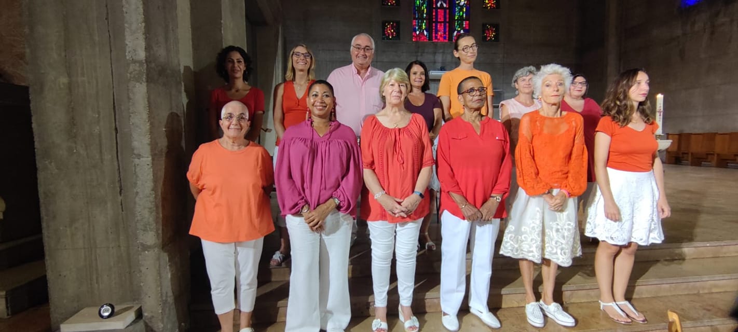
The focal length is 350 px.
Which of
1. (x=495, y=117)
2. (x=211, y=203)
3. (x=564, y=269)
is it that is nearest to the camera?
(x=211, y=203)

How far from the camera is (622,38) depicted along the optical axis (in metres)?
14.8

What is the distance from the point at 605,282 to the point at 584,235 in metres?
1.34

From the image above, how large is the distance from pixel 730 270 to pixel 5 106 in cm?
712

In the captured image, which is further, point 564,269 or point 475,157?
point 564,269

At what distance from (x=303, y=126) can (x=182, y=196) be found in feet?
3.73

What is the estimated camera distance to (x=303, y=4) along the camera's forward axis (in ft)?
46.2

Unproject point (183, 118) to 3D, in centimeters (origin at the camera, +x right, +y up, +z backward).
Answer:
(-141, 36, -269)

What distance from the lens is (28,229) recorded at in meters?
3.69

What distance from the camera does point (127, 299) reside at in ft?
8.23

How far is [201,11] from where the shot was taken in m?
3.28

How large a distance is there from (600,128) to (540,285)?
4.61 ft

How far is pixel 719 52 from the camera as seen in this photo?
11.3 m

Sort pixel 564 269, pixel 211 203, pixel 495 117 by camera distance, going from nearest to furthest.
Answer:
pixel 211 203, pixel 564 269, pixel 495 117

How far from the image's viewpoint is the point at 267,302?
276 cm

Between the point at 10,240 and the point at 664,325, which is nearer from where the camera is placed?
the point at 664,325

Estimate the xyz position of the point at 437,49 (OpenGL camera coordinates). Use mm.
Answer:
(2879, 4915, -14852)

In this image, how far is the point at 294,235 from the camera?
231 cm

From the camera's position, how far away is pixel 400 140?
2365 mm

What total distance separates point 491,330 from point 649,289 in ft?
5.37

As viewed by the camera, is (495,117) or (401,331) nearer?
(401,331)

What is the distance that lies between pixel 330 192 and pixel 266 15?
7.54 m

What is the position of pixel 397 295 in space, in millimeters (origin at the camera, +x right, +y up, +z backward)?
(231, -1039, -2824)
